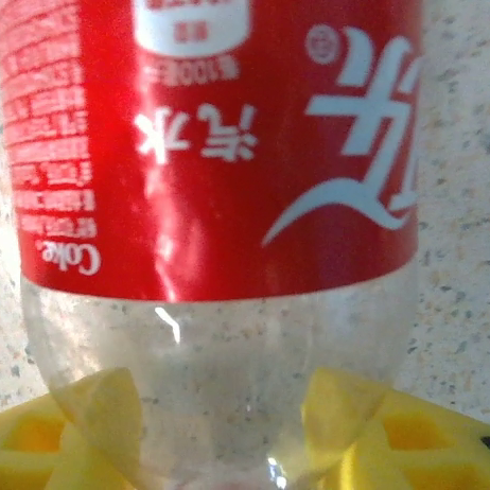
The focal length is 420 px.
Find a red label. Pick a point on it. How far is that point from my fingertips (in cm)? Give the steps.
Where the fingertips would meet: pixel (223, 393), depth ≈ 9.3 cm
Red label: pixel (209, 134), depth ≈ 5.3 cm
Ahead = object depth − fingertip depth = 5.3 − 9.3 = -4.0 cm
Right of the fingertips ≈ -0.2 cm
Down from the fingertips ≈ -4.8 cm
Distance = √(ahead² + right² + down²) = √((-4.0)² + (-0.2)² + (-4.8)²) = 6.3 cm
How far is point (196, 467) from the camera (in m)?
0.061
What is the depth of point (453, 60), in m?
0.103
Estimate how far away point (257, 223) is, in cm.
5.5
